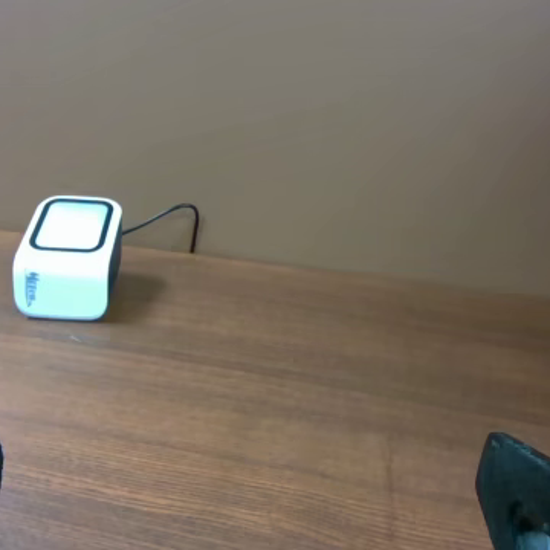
[request] How far off are the gripper fingertips from the white barcode scanner, in millimeters?
[reply] 414 mm.
